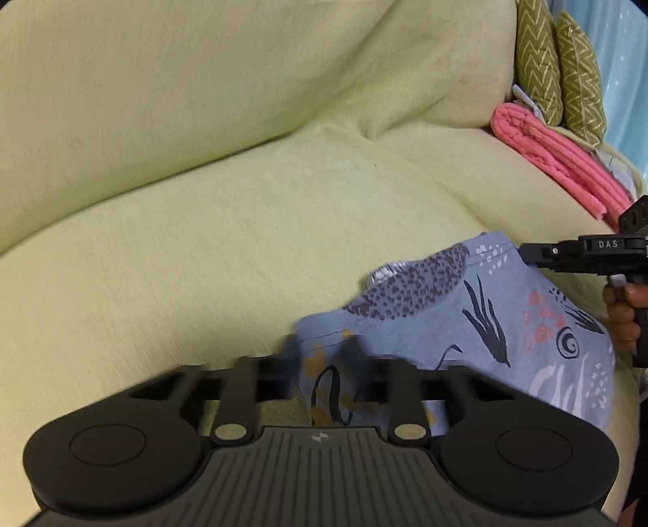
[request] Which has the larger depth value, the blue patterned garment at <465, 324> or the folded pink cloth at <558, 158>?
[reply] I'd go with the folded pink cloth.
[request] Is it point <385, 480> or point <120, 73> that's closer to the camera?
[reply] Point <385, 480>.
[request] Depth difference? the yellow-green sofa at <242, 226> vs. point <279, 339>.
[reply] The yellow-green sofa at <242, 226> is farther by 0.064 m.
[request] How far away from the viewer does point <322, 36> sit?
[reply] 0.264 m, roughly.
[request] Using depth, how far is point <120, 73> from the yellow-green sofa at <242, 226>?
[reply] The distance is about 0.184 m.
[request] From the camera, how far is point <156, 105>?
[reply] I'd say 0.218 m.
